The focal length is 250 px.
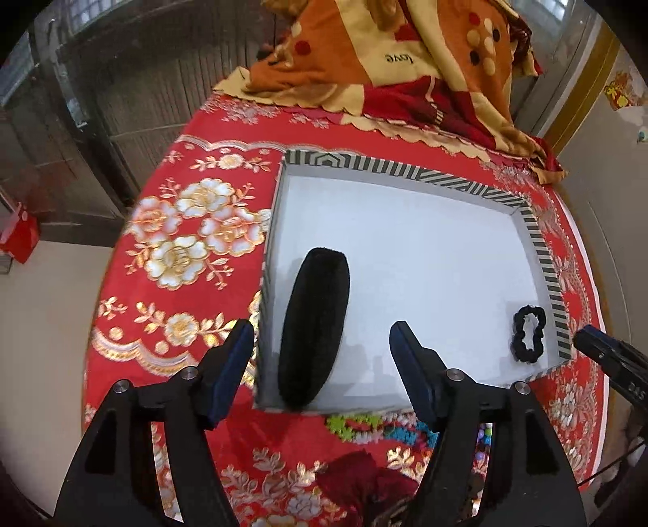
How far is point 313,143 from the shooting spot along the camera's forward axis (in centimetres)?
29.8

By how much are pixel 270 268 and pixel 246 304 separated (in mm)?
36

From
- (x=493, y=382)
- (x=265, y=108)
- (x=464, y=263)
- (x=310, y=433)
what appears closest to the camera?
(x=310, y=433)

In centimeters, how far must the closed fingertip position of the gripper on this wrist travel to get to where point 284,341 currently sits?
2.8

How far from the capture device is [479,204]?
0.910 ft

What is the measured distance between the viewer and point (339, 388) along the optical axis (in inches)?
6.78

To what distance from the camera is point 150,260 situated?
0.654ft

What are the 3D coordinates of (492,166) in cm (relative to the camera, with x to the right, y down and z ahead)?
(30.7, -17.8, 34.4)

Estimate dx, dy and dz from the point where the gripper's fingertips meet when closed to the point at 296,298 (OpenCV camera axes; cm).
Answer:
(-1.5, -1.4, 2.7)

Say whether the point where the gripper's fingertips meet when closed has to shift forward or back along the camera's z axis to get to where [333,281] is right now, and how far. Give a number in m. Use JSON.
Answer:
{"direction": "forward", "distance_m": 0.031}

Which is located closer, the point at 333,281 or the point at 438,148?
the point at 333,281

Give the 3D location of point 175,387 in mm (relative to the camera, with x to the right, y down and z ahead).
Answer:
(-49, 41, 67)

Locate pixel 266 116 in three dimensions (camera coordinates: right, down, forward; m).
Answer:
(-0.081, -0.222, 0.321)

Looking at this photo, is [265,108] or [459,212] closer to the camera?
[459,212]

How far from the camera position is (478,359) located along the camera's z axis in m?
0.190

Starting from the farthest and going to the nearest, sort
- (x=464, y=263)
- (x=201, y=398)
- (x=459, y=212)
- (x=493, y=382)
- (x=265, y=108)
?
1. (x=265, y=108)
2. (x=459, y=212)
3. (x=464, y=263)
4. (x=493, y=382)
5. (x=201, y=398)

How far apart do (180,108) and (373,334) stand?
2.743 ft

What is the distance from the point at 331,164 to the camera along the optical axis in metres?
0.245

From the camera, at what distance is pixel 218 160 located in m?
0.268

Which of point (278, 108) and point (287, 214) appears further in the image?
point (278, 108)

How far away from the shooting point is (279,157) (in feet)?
0.917

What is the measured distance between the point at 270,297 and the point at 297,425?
10.3 cm

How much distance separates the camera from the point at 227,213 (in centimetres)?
23.4

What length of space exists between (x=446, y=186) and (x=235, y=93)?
0.370m

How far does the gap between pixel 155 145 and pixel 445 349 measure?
1036 mm

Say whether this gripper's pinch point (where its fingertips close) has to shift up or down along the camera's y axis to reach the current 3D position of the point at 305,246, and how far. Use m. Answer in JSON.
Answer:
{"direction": "up", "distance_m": 0.051}

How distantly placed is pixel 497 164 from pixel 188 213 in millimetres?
496
